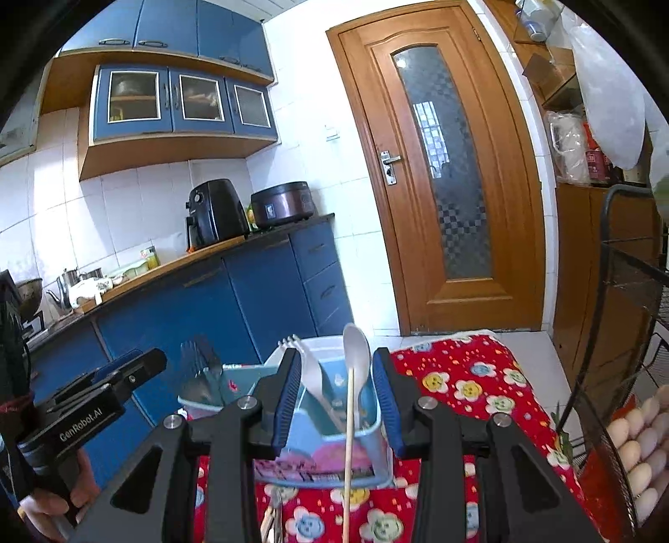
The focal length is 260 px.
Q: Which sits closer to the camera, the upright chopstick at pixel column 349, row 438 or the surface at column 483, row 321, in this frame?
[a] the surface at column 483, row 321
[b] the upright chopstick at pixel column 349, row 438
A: b
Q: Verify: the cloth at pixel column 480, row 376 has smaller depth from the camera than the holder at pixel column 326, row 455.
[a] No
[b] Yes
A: a
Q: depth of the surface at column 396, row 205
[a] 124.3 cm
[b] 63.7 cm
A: a
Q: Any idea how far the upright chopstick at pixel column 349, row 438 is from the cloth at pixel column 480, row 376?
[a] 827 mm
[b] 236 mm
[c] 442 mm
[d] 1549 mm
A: b
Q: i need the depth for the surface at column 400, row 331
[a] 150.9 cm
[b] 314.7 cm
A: a
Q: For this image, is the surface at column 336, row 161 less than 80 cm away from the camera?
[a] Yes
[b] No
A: b
